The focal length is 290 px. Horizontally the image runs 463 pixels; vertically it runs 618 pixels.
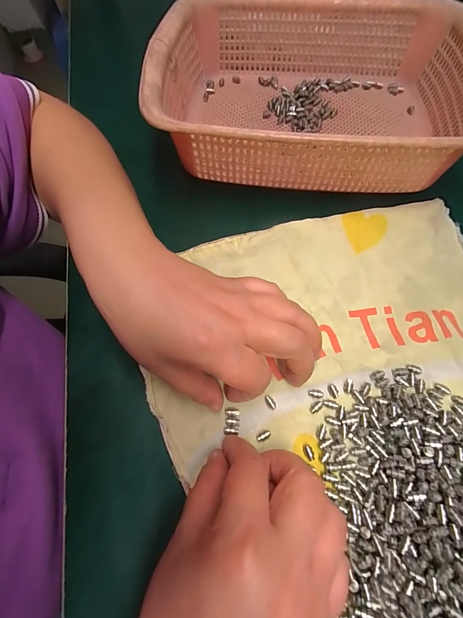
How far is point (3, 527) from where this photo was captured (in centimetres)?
17.5

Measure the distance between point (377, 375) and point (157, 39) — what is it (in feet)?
1.126

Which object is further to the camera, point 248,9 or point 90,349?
point 248,9

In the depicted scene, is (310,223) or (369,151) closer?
(369,151)

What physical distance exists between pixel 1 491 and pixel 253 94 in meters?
0.437

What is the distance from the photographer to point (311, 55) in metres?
0.336

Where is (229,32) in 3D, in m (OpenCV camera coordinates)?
(-0.003, -0.307, 0.327)

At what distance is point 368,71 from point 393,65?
0.026 m

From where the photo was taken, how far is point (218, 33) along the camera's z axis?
0.333 m

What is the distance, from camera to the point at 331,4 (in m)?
0.301

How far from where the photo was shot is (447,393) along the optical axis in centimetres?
21.1

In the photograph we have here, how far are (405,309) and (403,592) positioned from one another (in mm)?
183

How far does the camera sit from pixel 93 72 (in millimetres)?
748

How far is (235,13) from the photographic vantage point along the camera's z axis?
1.027 ft

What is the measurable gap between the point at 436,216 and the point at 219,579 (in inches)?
12.12

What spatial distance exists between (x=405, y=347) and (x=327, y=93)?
307mm

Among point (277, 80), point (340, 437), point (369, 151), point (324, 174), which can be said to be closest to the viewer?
point (340, 437)

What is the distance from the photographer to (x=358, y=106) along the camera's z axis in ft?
1.124

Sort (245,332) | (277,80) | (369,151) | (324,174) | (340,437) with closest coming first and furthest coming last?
(245,332), (340,437), (369,151), (324,174), (277,80)

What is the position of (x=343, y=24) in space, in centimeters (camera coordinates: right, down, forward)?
(11.8, -30.1, 31.1)

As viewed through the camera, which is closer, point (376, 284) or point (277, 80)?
point (376, 284)

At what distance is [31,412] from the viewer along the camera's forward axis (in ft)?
0.658

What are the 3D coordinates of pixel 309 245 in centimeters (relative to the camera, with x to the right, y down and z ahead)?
(6.9, -5.6, 25.9)
